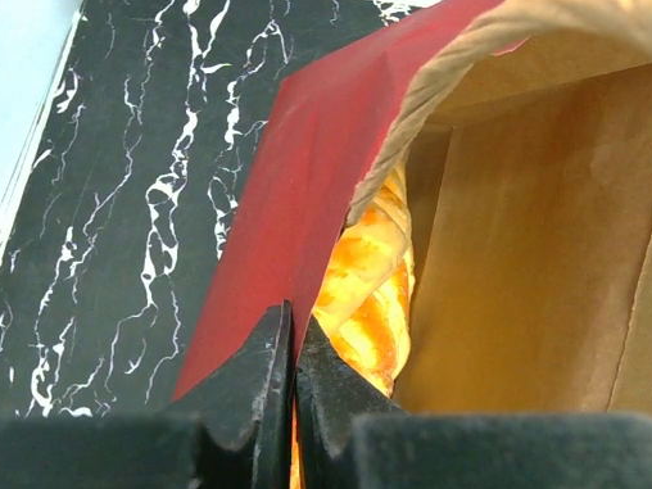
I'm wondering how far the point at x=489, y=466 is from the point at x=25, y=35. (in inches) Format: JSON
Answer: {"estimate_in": 19.9}
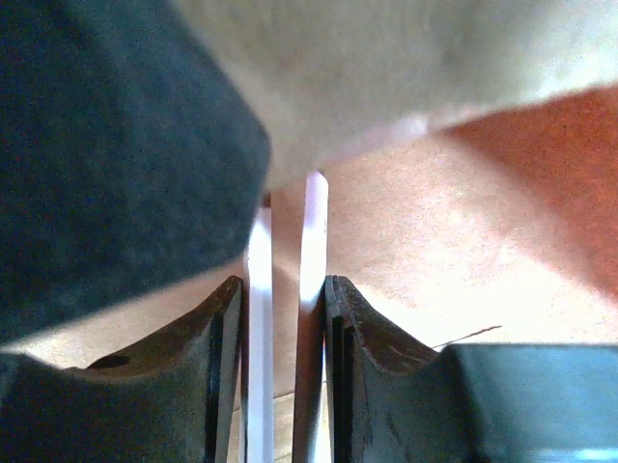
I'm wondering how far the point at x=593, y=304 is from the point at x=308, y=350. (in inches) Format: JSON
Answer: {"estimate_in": 7.0}
